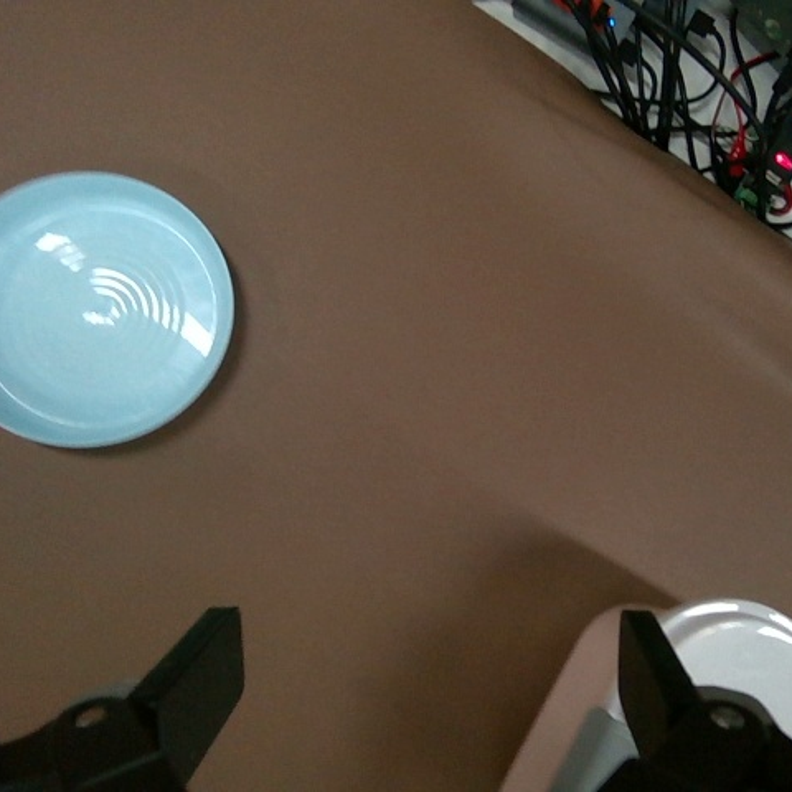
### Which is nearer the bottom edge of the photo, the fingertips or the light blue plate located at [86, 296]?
The fingertips are nearer the bottom of the photo than the light blue plate located at [86, 296].

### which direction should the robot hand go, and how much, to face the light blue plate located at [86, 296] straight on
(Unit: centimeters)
25.2 centimeters to the left and 11.1 centimeters up.

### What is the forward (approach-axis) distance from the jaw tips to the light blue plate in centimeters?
Close to 27.9 centimeters.

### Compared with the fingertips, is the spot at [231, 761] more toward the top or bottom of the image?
The spot at [231, 761] is closer to the bottom edge than the fingertips.

